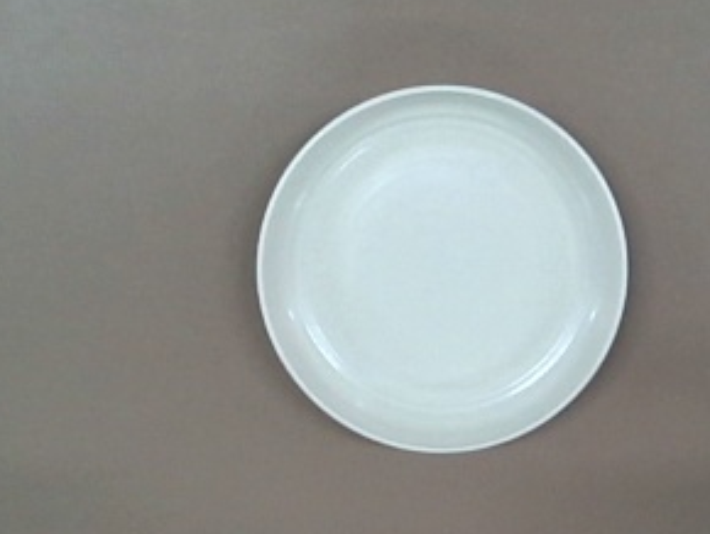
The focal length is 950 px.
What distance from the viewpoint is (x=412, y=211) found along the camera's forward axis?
524 millimetres

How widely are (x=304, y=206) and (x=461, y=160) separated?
8.8 cm

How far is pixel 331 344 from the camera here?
0.54 meters

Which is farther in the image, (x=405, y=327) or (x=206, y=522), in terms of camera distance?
(x=206, y=522)

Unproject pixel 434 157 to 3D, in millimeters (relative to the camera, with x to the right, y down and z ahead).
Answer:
(44, -58, 518)

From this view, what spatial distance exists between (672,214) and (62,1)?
0.35 meters

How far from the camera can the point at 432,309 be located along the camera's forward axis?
0.53m

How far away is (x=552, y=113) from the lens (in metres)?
0.51

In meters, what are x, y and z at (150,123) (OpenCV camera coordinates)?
(-0.110, -0.077, 0.539)

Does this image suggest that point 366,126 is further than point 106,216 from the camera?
No

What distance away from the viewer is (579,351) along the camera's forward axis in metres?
0.52

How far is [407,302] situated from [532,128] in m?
0.12

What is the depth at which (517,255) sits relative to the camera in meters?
0.52

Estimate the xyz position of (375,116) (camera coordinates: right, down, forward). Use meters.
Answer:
(0.012, -0.078, 0.508)

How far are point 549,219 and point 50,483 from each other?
33.3 cm

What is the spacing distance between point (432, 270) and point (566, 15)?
0.504 feet

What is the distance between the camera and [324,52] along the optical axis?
0.52 metres

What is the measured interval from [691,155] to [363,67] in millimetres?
184

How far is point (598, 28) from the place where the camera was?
0.51m

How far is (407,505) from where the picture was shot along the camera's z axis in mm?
553

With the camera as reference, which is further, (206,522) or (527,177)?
(206,522)
